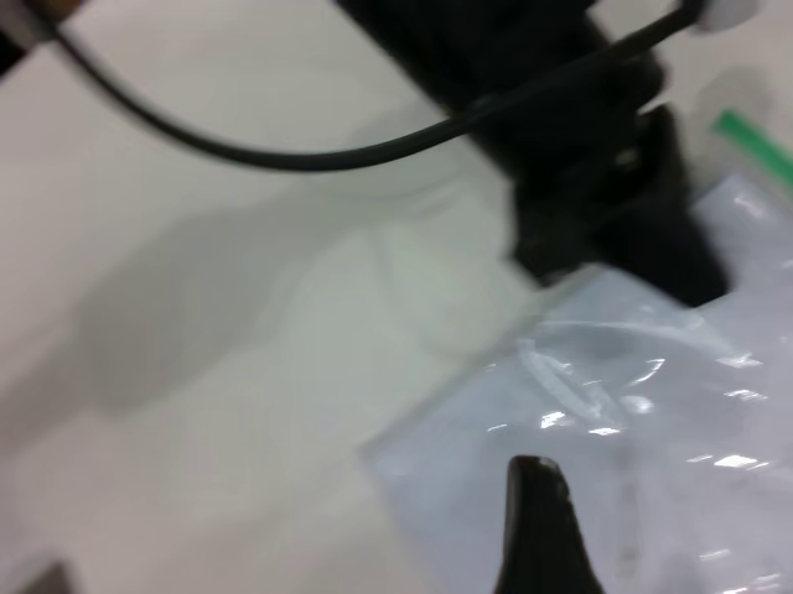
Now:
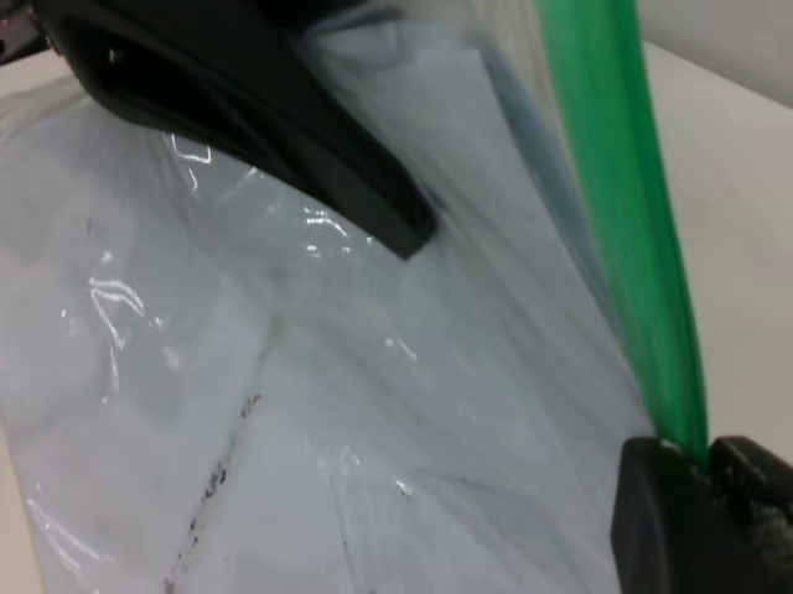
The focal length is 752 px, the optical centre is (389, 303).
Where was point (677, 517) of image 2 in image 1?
on the gripper
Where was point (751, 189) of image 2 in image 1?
out of view
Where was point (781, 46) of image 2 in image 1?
out of view
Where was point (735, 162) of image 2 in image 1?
out of view
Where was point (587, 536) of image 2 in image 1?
out of view
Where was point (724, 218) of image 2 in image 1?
out of view
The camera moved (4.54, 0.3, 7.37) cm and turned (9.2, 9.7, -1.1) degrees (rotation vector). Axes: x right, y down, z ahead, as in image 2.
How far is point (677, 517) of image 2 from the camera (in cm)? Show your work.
Match in image 1: it moves with the camera, so can't triangulate
Depth ≈ 10.5 cm
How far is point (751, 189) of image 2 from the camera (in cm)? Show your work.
Match in image 1: out of view, so can't triangulate
Depth ≈ 29.5 cm
